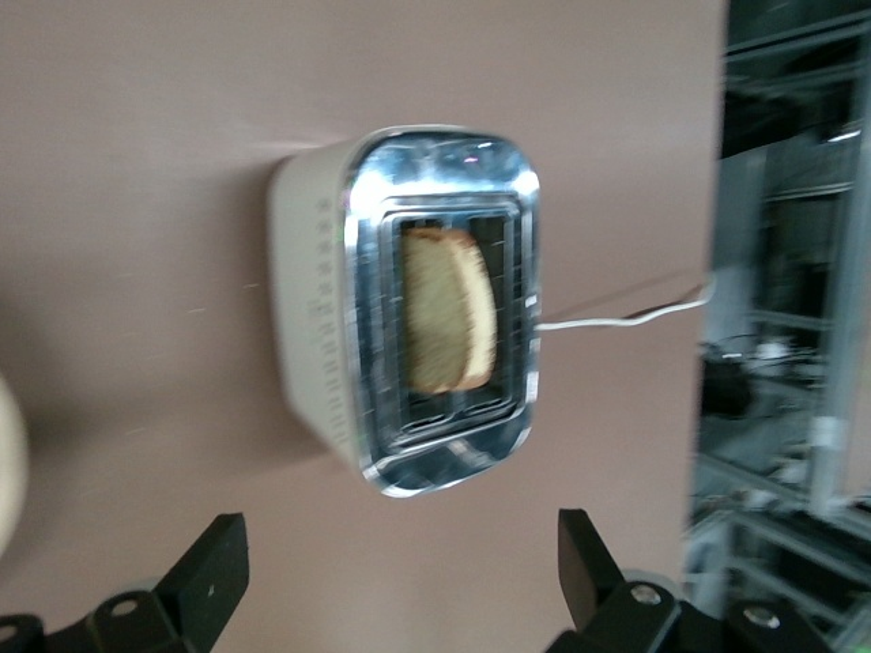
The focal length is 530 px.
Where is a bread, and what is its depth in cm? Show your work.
Location: (449, 310)
Endpoints: (447, 230), (452, 391)
Size in pixels = √((452 − 447)² + (391 − 230)²) = 161 px
Actual size ≈ 10.0 cm
Distance from the camera = focal length × actual size ÷ size in pixels = 530 × 10.0 ÷ 161 = 32.9 cm
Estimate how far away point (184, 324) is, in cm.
43.1
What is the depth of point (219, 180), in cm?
42.5
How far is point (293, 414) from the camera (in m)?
0.50
